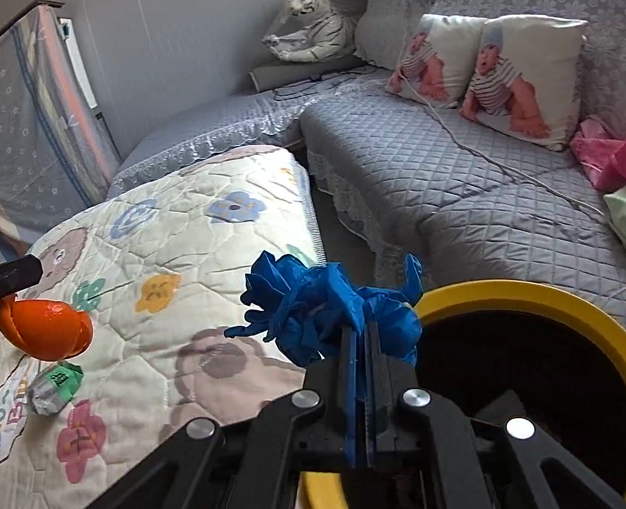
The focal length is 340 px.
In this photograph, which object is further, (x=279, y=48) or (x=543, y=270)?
(x=279, y=48)

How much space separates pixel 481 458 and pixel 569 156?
0.83 meters

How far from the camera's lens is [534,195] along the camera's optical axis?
506 millimetres

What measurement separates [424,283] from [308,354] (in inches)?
20.38

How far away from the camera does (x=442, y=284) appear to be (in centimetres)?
53.7

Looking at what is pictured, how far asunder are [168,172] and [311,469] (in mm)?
1525

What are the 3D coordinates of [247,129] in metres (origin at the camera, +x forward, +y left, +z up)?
(1.368, 0.293, 0.531)

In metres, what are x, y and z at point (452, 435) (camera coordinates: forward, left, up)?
(0.060, -0.029, -0.040)

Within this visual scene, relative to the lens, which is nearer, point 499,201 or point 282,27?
point 499,201

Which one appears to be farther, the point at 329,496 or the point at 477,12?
the point at 477,12

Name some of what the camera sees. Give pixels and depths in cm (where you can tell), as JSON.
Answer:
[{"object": "crumpled silver-and-green wrapper", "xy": [56, 386]}, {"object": "crumpled blue glove", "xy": [327, 306], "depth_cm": 12.8}]

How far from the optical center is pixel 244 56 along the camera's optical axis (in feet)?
6.56

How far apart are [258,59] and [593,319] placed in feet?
7.84

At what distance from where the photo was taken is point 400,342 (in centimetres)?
12.1

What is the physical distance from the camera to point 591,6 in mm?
483

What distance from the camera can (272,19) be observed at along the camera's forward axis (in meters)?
1.89

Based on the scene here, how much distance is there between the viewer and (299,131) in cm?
138.7

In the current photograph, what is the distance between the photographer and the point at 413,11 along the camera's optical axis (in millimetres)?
1296
